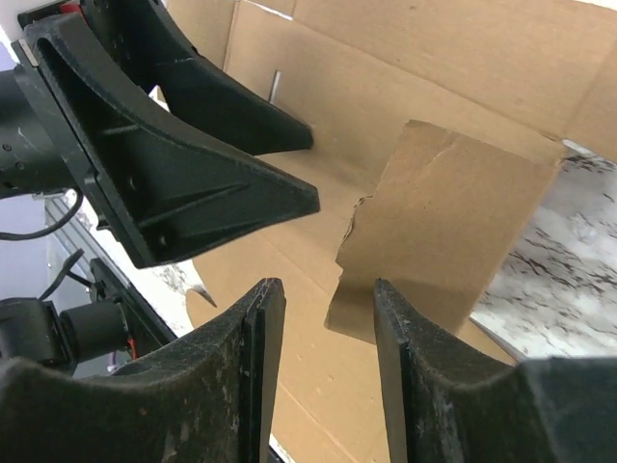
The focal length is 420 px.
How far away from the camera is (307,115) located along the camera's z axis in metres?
0.261

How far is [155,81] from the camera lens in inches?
9.26

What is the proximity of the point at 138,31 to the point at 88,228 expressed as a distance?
42.0 centimetres

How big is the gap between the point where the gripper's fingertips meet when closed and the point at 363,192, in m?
0.103

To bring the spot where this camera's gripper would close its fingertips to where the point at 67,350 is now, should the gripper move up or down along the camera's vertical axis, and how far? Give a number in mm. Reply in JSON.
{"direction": "down", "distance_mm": 105}

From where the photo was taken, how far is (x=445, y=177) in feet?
0.441

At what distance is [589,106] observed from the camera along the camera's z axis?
15.4 centimetres

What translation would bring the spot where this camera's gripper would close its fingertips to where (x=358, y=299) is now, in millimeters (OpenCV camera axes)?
(12, 6, 6)

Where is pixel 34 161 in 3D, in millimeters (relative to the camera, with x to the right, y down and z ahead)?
(-119, -30, 191)

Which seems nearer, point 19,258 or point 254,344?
point 254,344

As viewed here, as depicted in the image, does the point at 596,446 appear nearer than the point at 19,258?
Yes

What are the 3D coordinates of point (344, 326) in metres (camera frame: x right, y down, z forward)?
(0.014, 0.037, 0.161)

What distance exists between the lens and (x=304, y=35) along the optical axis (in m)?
0.252

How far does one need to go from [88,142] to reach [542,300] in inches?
7.68

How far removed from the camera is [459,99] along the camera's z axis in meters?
0.191

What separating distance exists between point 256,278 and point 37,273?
0.571m

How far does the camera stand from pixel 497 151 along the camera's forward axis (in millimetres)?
127

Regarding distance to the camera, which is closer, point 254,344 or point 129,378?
point 129,378

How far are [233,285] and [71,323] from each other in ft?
0.764

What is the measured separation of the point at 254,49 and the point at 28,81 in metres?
0.160

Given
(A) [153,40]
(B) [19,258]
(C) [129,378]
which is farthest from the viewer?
(B) [19,258]

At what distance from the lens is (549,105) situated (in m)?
0.164

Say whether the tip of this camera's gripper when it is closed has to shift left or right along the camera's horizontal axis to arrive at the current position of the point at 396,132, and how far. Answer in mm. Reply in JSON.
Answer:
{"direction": "right", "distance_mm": 40}

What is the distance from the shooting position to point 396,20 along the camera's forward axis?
0.207 m

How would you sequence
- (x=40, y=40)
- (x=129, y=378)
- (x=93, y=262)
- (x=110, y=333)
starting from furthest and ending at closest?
(x=93, y=262), (x=110, y=333), (x=40, y=40), (x=129, y=378)

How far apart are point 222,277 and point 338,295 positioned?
219mm

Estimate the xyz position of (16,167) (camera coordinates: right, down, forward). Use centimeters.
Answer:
(-12.7, -2.8, 19.3)
